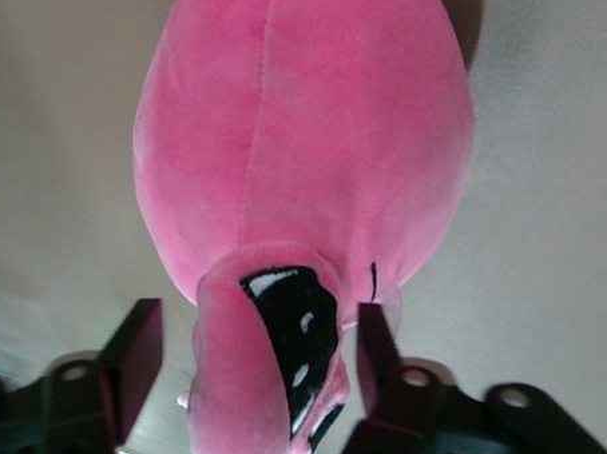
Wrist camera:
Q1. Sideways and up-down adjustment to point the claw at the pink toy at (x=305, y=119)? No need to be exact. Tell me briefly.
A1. 2 centimetres right and 7 centimetres up in the gripper frame.

